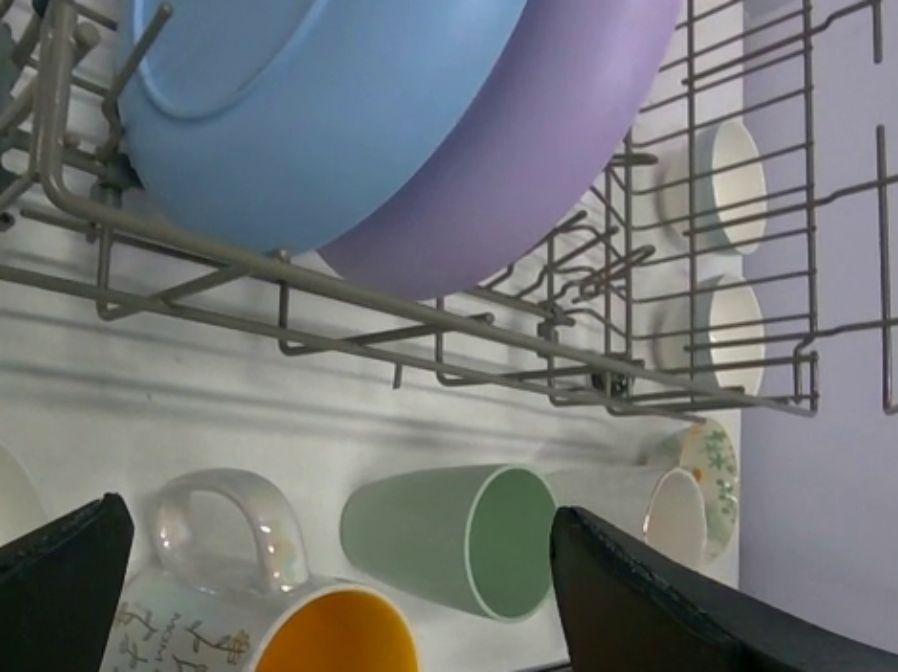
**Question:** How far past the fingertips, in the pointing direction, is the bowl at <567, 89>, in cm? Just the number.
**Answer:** 13.3

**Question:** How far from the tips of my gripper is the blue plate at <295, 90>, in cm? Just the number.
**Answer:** 12.4

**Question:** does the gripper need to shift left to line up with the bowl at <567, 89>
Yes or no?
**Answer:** no

